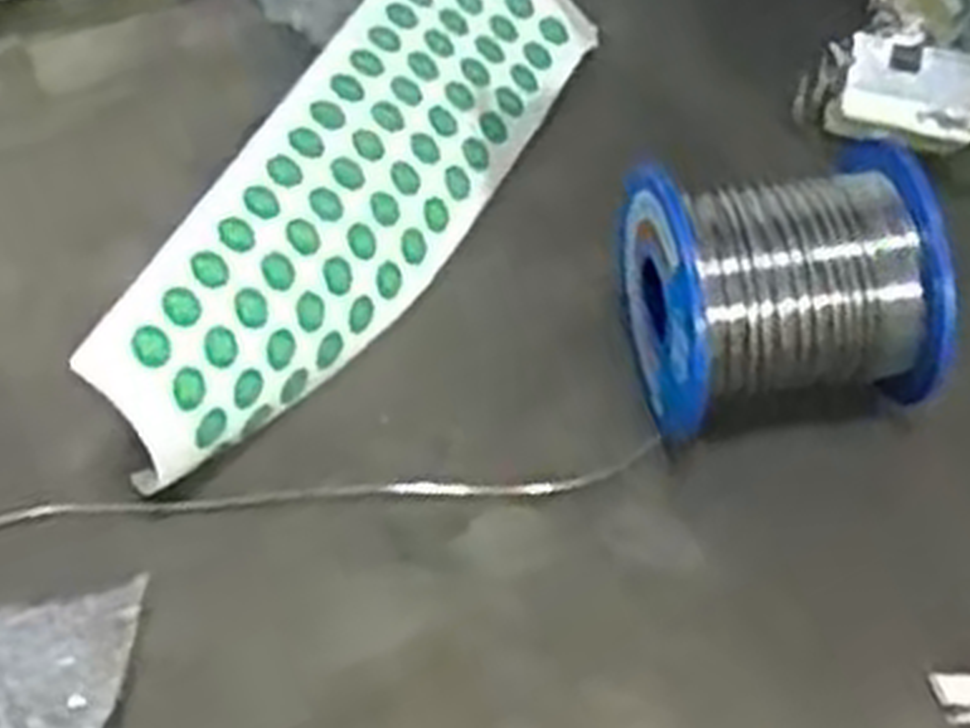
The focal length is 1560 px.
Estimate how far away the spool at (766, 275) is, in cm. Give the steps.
Endpoints: (622, 292), (957, 294)
True size: about 7.9 cm
Apparent size = sqrt((957 - 622)^2 + (294 - 292)^2) = 335 px
Depth = focal length * true size / apparent size = 1560 * 7.9 / 335 = 36.8 cm
